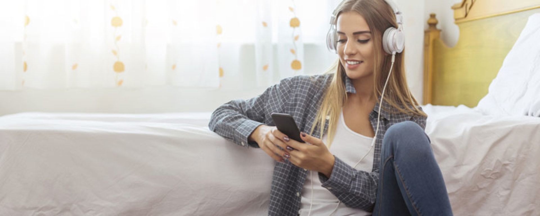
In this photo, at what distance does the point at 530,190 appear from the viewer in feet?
4.04

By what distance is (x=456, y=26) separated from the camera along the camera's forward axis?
226 centimetres

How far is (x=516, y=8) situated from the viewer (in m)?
1.82

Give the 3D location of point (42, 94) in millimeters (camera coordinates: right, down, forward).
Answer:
(-975, -60, 2119)

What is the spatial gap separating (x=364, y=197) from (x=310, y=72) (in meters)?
1.35

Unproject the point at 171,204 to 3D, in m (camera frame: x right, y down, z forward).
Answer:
(-0.22, 0.21, 1.08)

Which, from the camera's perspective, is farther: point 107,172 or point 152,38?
point 152,38

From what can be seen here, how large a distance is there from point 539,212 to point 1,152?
1.27m

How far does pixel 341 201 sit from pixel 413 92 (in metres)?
1.47

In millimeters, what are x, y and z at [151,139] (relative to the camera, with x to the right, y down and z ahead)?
(-266, 70, 1109)

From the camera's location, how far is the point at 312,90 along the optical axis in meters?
1.20

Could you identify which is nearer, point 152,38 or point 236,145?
point 236,145

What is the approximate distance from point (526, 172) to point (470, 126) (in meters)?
0.17

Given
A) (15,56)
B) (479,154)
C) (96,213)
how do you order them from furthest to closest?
(15,56) > (479,154) > (96,213)

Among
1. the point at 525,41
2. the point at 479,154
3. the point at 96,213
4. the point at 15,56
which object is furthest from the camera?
the point at 15,56

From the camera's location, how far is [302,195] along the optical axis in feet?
3.66

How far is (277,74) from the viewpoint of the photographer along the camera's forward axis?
2.25 m

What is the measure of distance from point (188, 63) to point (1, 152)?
113 cm

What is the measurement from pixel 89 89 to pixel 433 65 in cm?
158

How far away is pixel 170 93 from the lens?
2.20 metres

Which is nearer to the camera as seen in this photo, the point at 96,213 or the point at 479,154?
the point at 96,213

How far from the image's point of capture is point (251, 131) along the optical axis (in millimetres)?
1072

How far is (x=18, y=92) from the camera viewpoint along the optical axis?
2105 millimetres
